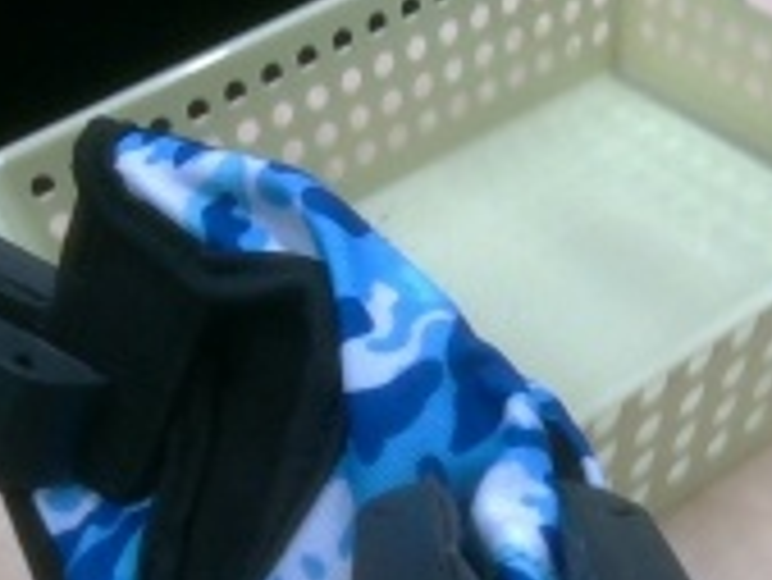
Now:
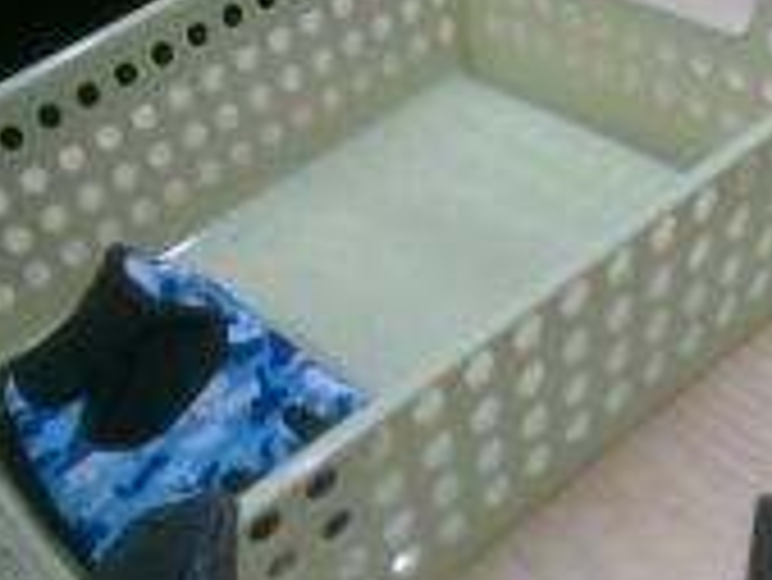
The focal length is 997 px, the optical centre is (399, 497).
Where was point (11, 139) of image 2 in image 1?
[198, 109]
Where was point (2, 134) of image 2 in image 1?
[191, 105]
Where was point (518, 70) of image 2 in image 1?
[666, 78]
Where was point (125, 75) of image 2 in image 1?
[307, 56]
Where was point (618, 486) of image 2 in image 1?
[744, 498]
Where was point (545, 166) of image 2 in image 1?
[688, 178]
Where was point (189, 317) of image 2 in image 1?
hidden
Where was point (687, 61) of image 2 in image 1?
out of view
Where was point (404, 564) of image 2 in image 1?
hidden
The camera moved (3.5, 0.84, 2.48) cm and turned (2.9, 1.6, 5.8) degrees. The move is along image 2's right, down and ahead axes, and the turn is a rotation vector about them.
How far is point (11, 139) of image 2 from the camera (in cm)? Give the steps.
Same point in image 1: (198, 109)
Lens distortion: small
Corrected for the turn = (198, 109) rotated by (-2.9, -1.6, -5.8) degrees = (137, 187)
Parallax in x = 137 - 11 = 126 px
Pixels from centre = 137 - 399 = -262 px
Depth = (focal length × move right - pixels from centre × move ahead) / parallax = (997 × 3.5 - (-262) × 2.48) / 126 = (3489.5 - (-649.76)) / 126 = 4139.26 / 126 = 32.9 cm
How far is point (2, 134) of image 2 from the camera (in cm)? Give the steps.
Same point in image 1: (191, 105)
Lens distortion: small
Corrected for the turn = (191, 105) rotated by (-2.9, -1.6, -5.8) degrees = (130, 184)
Parallax in x = 130 - 2 = 128 px
Pixels from centre = 130 - 399 = -269 px
Depth = (focal length × move right - pixels from centre × move ahead) / parallax = (997 × 3.5 - (-269) × 2.48) / 128 = (3489.5 - (-667.12)) / 128 = 4156.62 / 128 = 32.5 cm
